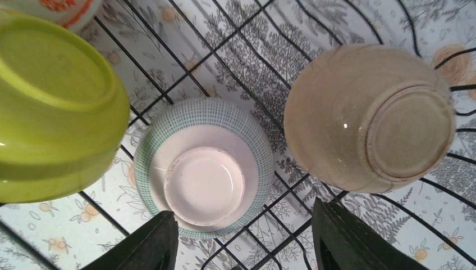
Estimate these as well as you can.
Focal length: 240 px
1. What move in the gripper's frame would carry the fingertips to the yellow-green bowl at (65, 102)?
3.4 in left, 1.5 in up, 1.5 in forward
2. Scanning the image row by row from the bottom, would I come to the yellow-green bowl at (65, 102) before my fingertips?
nope
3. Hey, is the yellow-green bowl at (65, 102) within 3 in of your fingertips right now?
nope
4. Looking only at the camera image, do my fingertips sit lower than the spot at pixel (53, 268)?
nope
